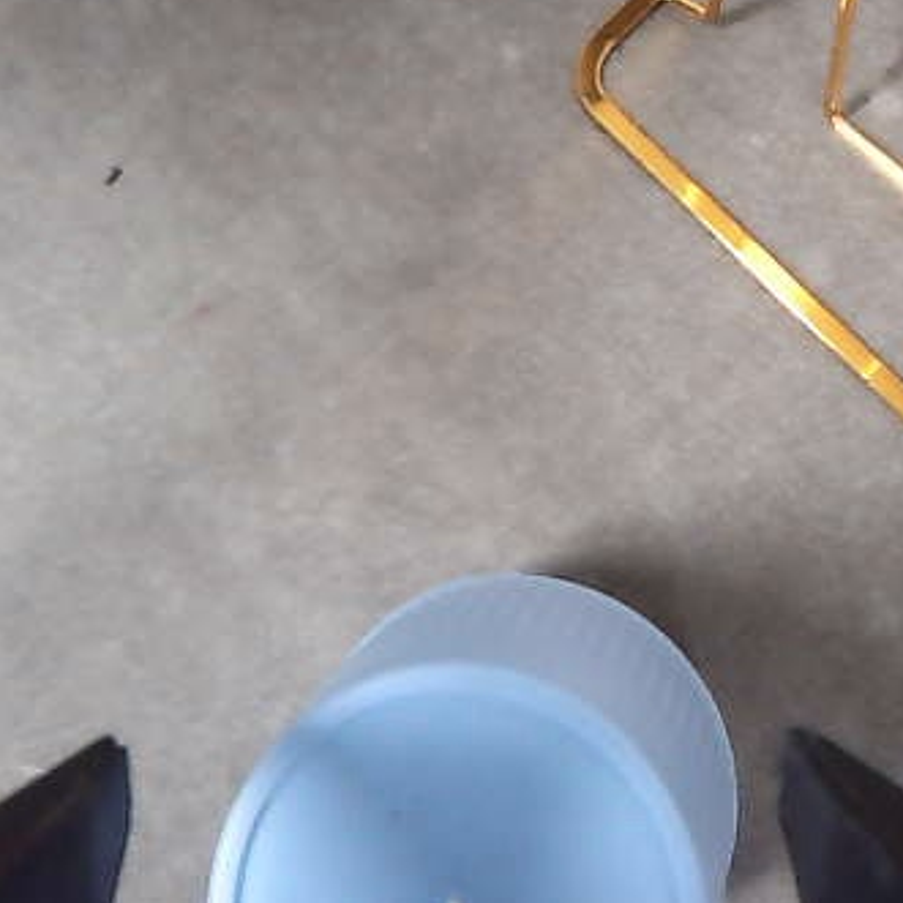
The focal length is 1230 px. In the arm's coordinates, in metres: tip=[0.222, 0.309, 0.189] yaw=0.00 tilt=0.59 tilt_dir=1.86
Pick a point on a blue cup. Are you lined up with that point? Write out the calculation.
Blue cup: pixel (467, 879)
Going straight down, the gripper lands at: (501, 763)
Offset right in the picture ≈ -0.005 m
Offset up in the picture ≈ -0.014 m
Picture right, in the arm's axes = (cos(yaw), sin(yaw)) = (cos(0.00), sin(0.00)) = (1.000, 0.000)
Picture up, in the arm's axes = (-sin(yaw), cos(yaw)) = (0.000, 1.000)
Move = offset right * picture right + offset up * picture up = -0.005 * (1.000, 0.000) + (-0.014) * (0.000, 1.000) = (-0.005, -0.014) m
New position = tip + move = (0.222, 0.309) + (-0.005, -0.014) = (0.217, 0.295) m
Distance to move = sqrt((-0.005)^2 + (-0.014)^2) = 0.015 m
Lined up (within 0.02 m)? 0.015 < 0.02, so yes
